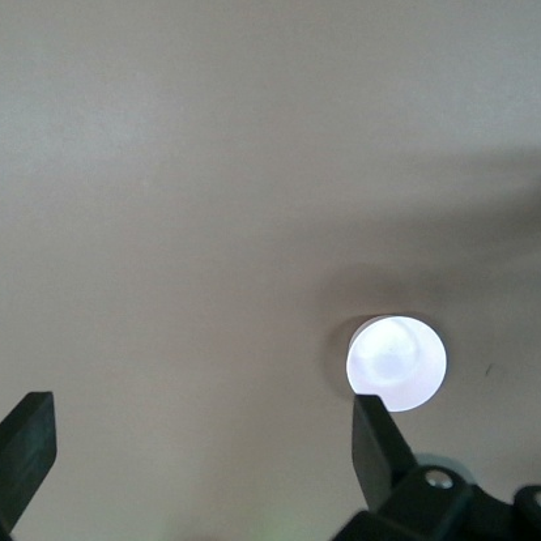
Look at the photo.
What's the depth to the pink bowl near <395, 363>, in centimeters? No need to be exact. Approximately 63 cm.
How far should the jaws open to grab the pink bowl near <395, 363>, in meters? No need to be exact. 0.12 m wide.
